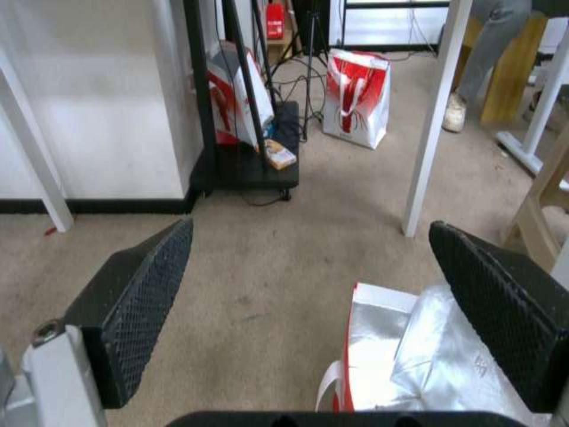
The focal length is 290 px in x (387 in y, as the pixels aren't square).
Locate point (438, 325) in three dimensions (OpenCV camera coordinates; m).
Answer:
(0.224, 0.121, 0.423)

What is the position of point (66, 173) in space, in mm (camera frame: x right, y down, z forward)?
(-789, -114, 1012)

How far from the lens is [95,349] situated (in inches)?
2.67

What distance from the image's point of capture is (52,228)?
1031 millimetres

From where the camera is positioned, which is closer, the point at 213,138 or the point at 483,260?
the point at 483,260

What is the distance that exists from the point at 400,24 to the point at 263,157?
2.197 meters

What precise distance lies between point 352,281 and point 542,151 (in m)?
1.227

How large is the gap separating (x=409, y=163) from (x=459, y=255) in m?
1.340

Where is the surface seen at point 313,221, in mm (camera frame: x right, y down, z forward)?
(97, 16, 1049)

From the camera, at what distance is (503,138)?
1.409m

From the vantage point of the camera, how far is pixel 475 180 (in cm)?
122.7

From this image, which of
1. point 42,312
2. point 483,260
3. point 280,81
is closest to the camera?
point 483,260

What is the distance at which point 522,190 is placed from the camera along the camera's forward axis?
1.177 meters

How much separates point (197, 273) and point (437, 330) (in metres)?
0.677

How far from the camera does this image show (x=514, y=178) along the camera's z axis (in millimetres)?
1239

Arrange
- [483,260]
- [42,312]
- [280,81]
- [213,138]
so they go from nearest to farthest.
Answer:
[483,260] < [42,312] < [213,138] < [280,81]

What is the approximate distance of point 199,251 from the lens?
944 mm

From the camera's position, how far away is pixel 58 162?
3.257 ft

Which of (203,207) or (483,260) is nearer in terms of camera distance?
(483,260)

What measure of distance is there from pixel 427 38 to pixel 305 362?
277.9 centimetres

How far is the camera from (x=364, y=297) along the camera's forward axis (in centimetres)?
41.8

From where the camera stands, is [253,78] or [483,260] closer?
[483,260]

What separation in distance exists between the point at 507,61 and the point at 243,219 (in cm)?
152.7
